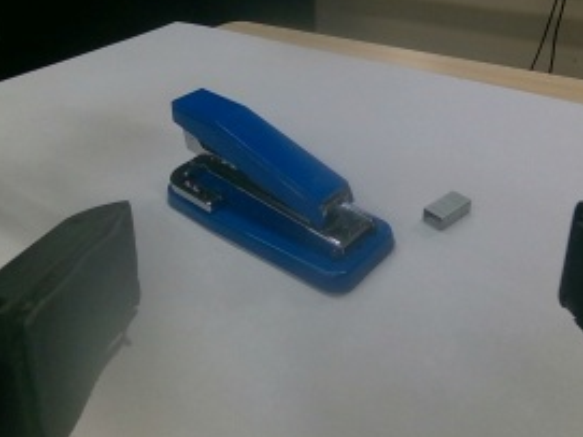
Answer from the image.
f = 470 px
**Question:** Quick check: the blue stapler near (257, 190) wider than 10 centimeters?
**Answer:** Nope.

**Question:** Estimate the camera's range to the small grey staple block near (448, 207). Measure in cm. Leave out the unit.
**Answer:** 24.3

**Question:** How far off is the blue stapler near (257, 190) from whoever took this picture (cm)? Leave out the unit.
**Answer:** 23.9

